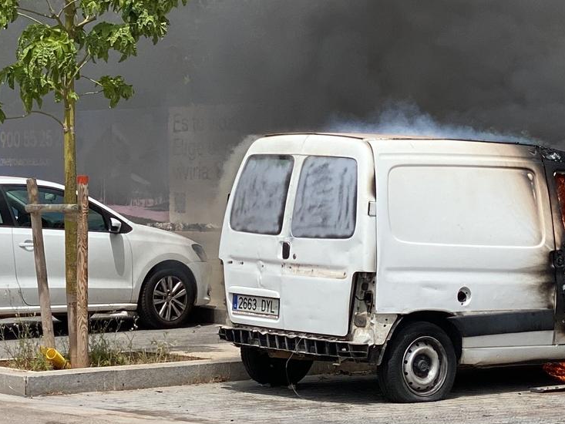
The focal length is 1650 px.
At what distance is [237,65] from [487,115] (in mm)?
4104

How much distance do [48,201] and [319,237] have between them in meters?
4.64

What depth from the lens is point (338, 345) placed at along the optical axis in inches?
435

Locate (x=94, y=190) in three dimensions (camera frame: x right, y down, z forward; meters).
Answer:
(-3.09, -0.35, 27.06)

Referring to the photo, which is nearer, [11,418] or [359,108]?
[11,418]

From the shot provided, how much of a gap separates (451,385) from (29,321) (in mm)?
5396

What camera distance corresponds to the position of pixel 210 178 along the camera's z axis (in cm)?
2210

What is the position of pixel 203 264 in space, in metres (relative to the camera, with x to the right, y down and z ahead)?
(-0.79, 0.53, 16.50)

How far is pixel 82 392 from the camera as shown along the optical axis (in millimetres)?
11874

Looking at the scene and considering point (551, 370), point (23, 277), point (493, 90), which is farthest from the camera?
point (493, 90)

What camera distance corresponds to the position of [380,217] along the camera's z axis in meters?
10.9

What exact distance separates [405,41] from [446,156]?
30.8ft

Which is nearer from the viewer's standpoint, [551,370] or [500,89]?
[551,370]

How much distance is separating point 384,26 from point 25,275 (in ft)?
23.8

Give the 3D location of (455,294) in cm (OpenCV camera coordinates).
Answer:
(116, 55, 1126)

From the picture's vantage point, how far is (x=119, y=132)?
2636 cm

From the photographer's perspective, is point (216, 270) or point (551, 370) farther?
point (216, 270)

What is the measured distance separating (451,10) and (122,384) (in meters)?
9.99

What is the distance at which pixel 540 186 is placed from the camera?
1177 centimetres

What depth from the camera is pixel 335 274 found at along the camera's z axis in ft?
36.0

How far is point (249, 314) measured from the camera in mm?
11538

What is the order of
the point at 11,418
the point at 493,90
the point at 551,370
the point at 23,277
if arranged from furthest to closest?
the point at 493,90, the point at 23,277, the point at 551,370, the point at 11,418

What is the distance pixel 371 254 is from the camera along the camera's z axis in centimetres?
1090
